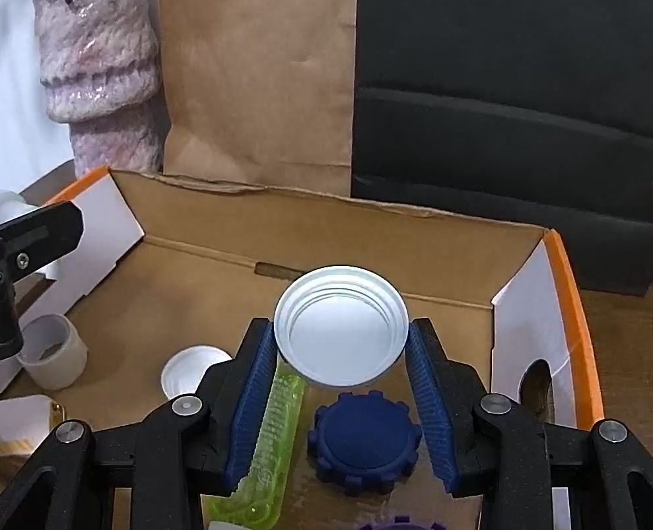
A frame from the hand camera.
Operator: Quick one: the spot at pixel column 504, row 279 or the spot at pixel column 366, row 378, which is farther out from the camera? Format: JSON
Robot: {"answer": "spot at pixel column 504, row 279"}
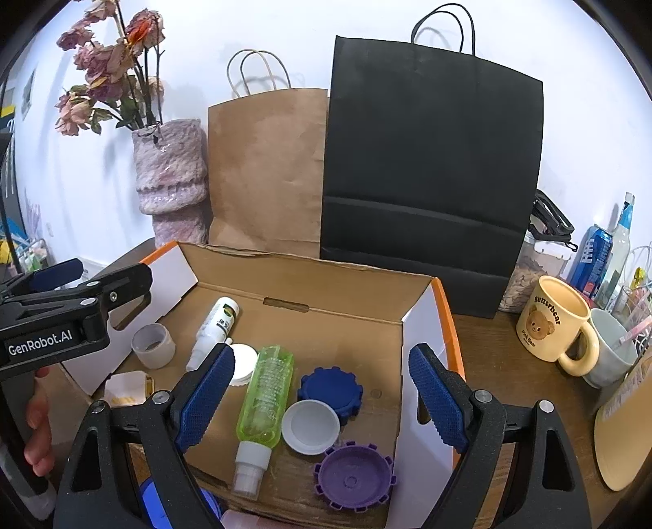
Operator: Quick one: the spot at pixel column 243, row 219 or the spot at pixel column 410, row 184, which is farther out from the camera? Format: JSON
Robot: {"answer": "spot at pixel column 243, row 219"}
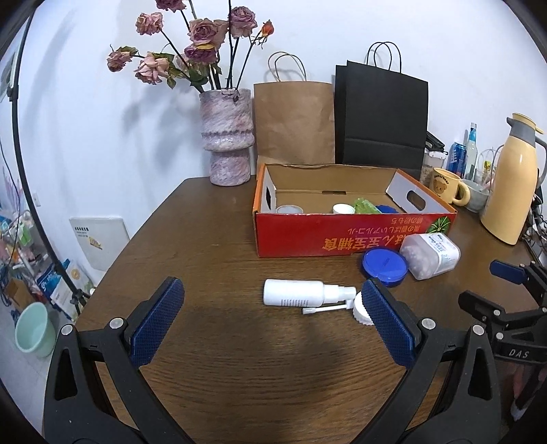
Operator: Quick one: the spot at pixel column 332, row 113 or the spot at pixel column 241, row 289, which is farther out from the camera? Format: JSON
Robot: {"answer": "spot at pixel column 332, row 113"}
